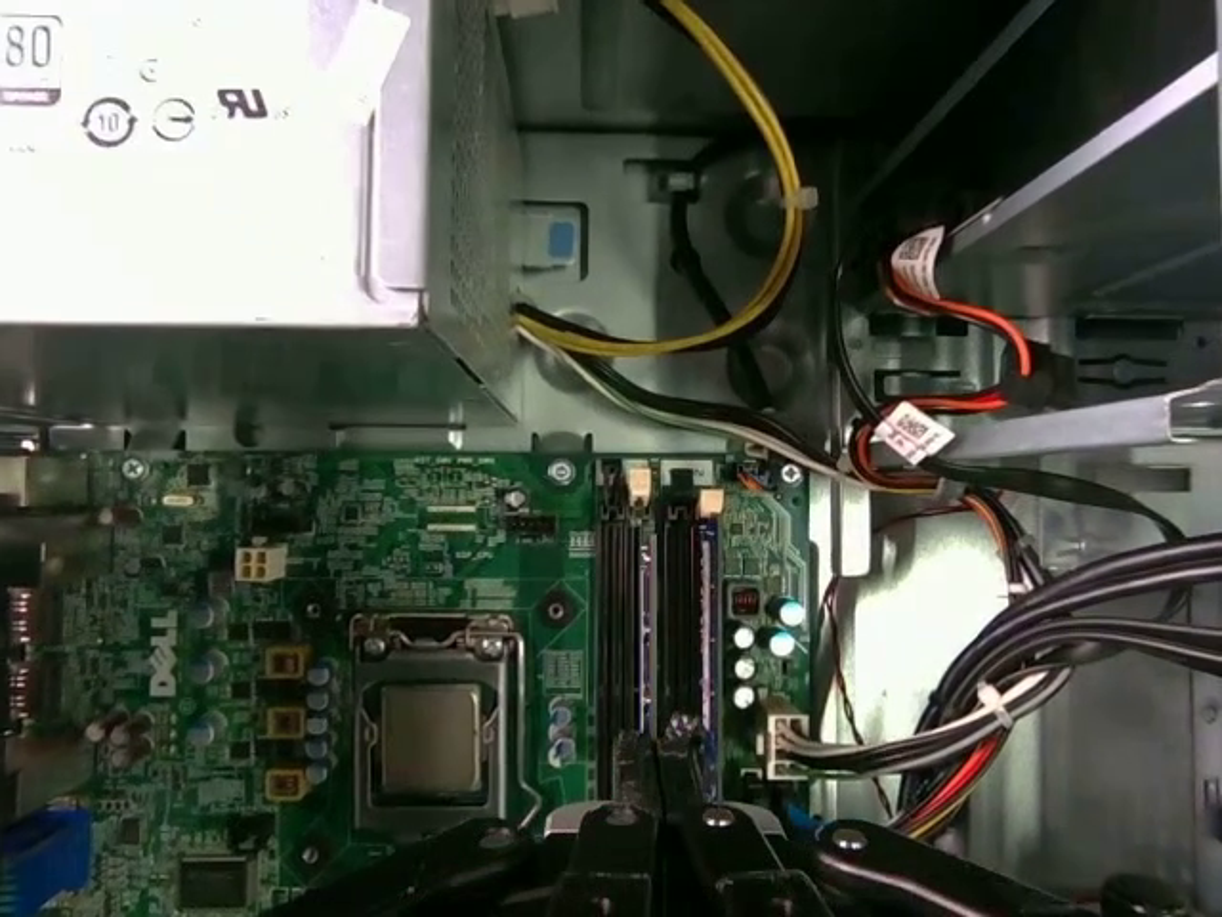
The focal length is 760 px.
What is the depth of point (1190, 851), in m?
0.261
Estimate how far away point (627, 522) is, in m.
0.235
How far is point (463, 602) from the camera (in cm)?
23.7
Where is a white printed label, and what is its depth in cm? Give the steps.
Pixel: (913, 262)
Opposite edges: (915, 294), (919, 234)
Apparent size = sqrt((919 - 915)**2 + (294 - 234)**2) = 60 px
Physical size ~ 1.4 cm
Depth = focal length * physical size / apparent size = 760 * 1.4 / 60 = 17.7 cm
